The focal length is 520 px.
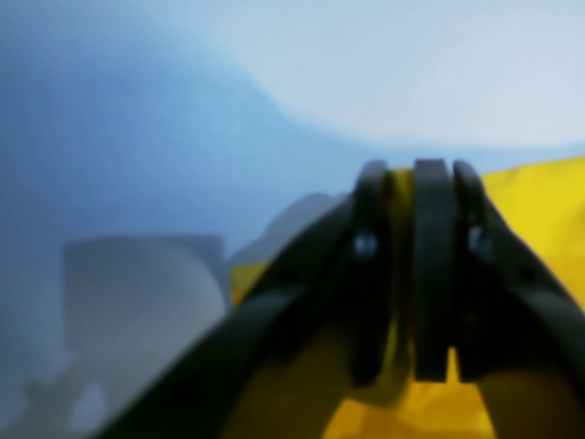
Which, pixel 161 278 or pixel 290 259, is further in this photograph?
pixel 161 278

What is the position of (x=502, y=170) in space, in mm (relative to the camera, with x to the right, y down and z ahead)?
(61, -15, 142)

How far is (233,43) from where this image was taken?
157 mm

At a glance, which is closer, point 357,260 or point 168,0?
point 357,260

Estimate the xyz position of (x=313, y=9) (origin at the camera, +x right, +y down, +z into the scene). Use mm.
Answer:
(7, -61, 151)

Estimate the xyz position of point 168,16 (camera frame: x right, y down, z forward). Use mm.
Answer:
(-34, -58, 161)

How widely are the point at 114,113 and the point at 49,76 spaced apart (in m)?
0.02

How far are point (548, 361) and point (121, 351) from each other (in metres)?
0.14

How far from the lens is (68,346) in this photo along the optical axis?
6.79 inches

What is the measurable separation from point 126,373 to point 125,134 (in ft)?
0.23

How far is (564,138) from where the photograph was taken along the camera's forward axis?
0.14m

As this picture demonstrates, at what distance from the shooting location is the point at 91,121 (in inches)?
6.58

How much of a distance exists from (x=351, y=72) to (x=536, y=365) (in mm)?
105

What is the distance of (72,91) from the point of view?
6.61 inches

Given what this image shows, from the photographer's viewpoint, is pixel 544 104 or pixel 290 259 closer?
pixel 290 259

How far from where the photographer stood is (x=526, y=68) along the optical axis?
0.14 m

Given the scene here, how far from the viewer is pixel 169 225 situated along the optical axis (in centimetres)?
16.4

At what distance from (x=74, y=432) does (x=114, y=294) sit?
0.04 metres

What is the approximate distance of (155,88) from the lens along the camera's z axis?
0.16 m

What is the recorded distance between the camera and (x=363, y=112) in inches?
5.90

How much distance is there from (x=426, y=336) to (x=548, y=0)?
4.23 inches
